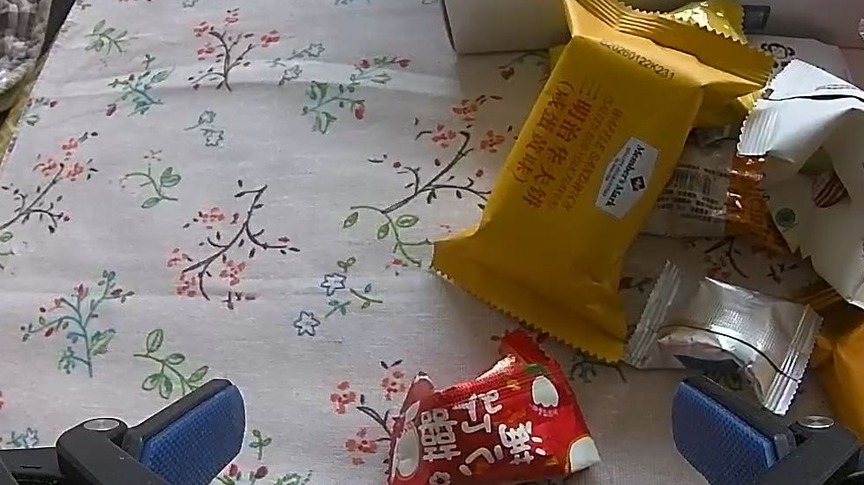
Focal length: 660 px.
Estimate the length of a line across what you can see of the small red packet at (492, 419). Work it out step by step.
Real span: about 5.8 cm
Endpoints: (391, 452), (574, 393)
Span in pixels = sqrt((574 - 391)^2 + (452 - 393)^2) = 192 px
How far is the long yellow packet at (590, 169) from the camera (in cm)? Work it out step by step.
Real span: about 10.1 cm
Endpoints: (519, 320), (651, 41)
Span in pixels = sqrt((651 - 519)^2 + (320 - 41)^2) = 309 px
Depth = focal length * real span / span in pixels = 660 * 10.1 / 309 = 21.6 cm
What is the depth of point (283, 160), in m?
0.273
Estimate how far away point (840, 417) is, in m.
0.182
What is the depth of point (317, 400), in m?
0.217
